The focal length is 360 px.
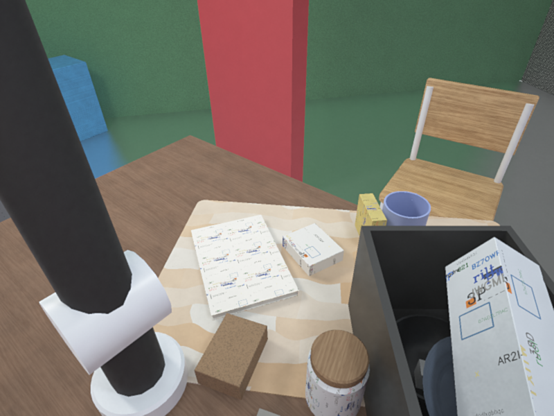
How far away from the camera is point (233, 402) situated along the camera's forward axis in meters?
0.476

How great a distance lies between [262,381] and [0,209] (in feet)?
5.335

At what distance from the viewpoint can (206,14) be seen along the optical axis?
1993mm

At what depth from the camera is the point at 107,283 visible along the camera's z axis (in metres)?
0.341

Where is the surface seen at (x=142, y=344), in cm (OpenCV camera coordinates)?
(-15.3, 15.5, 41.1)

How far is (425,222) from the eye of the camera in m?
0.645

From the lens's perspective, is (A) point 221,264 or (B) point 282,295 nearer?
(B) point 282,295

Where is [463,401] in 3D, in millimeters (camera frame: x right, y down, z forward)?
(176, 183, 341)

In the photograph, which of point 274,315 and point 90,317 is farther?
point 274,315

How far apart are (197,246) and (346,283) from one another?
28.7 cm

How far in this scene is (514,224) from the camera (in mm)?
2094

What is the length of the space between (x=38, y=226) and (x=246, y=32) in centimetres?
184.0

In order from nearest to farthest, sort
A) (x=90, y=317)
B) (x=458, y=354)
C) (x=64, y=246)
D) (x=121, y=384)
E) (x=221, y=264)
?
(x=64, y=246) → (x=90, y=317) → (x=458, y=354) → (x=121, y=384) → (x=221, y=264)

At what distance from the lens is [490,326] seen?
0.359m

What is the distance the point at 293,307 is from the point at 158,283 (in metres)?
0.268

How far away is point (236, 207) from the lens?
0.808 metres

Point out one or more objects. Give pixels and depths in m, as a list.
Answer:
- book [241,266]: 0.648 m
- jar [336,374]: 0.397 m
- box [312,249]: 0.660 m

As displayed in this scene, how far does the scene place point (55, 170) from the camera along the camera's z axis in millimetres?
268
